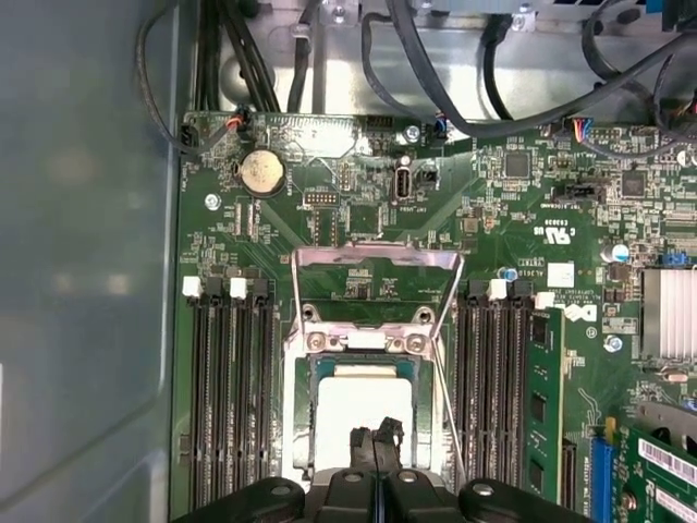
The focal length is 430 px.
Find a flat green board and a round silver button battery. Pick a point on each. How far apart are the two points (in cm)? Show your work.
Flat green board: at (327, 165), depth: about 20.8 cm
Round silver button battery: at (260, 170), depth: about 20.2 cm
Difference in the image plane: about 3.1 cm
Depth difference = 20.8 - 20.2 = 0.6 cm
Total distance = sqrt(difference in the image plane^2 + depth difference^2) = sqrt(3.1^2 + 0.6^2) = 3.2 cm
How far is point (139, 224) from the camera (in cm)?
17.4
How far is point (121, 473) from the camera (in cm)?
16.4
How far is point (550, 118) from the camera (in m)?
0.201
